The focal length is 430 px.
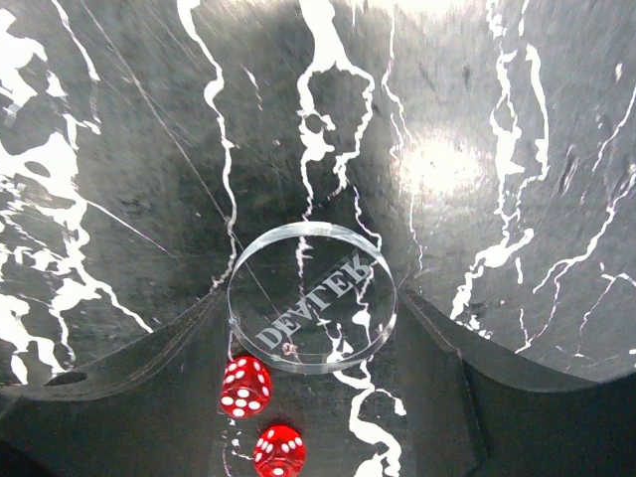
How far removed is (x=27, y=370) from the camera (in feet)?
0.596

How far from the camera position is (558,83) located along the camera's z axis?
0.452 feet

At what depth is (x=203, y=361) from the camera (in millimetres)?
104

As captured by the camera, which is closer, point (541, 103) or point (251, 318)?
point (541, 103)

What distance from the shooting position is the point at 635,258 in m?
0.167

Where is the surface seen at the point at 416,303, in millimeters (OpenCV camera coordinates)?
(29, 19, 125)

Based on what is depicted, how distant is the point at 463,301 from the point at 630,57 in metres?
0.100

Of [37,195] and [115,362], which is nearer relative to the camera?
[115,362]

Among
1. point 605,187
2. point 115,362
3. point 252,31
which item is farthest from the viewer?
point 605,187

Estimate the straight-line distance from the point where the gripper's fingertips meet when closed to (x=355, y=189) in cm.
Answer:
4.0

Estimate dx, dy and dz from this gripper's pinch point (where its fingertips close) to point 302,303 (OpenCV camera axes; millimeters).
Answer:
(-5, 5, 22)

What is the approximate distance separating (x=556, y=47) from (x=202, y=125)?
115 mm

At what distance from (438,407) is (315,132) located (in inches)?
3.61

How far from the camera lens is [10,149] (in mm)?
142

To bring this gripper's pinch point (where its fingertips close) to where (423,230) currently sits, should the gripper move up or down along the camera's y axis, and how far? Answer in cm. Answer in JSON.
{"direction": "up", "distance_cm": 2.4}

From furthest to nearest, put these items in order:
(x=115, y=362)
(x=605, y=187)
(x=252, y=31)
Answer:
(x=605, y=187), (x=252, y=31), (x=115, y=362)

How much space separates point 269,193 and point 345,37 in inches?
2.19

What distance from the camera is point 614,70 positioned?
0.137m

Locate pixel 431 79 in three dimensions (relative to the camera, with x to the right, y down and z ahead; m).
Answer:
(0.036, -0.050, 0.136)

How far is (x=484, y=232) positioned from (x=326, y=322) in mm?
70

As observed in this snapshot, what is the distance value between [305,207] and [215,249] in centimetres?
3.8

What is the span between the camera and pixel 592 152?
5.83 inches

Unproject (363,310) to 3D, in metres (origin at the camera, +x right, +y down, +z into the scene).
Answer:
(0.018, 0.029, 0.171)

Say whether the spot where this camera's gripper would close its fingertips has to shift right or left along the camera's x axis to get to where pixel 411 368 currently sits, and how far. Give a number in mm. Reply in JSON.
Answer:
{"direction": "right", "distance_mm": 26}

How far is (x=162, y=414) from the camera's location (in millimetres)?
77

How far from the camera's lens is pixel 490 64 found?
0.135m

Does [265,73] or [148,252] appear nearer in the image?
[265,73]
